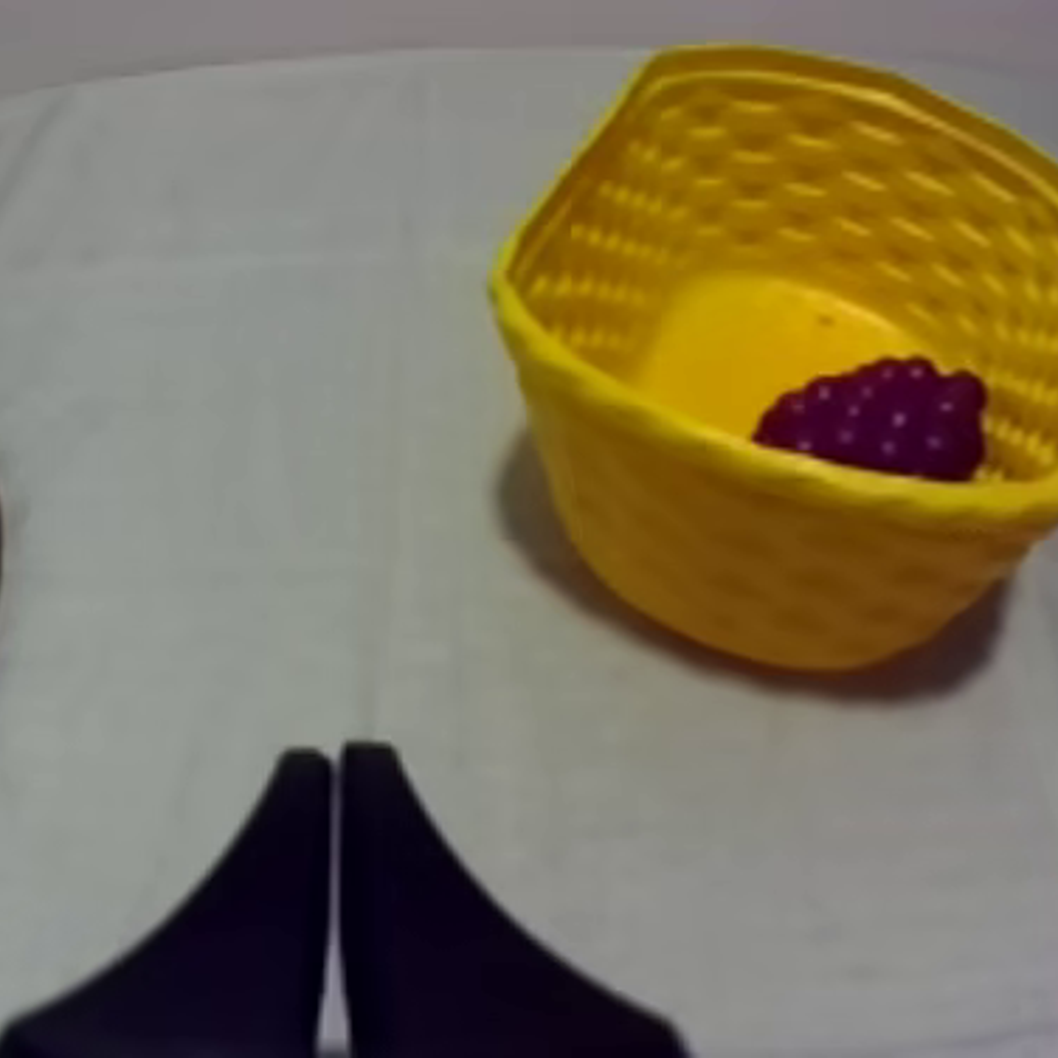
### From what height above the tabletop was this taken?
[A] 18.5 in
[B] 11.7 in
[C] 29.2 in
B

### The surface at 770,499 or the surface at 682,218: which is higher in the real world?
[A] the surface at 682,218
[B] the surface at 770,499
B

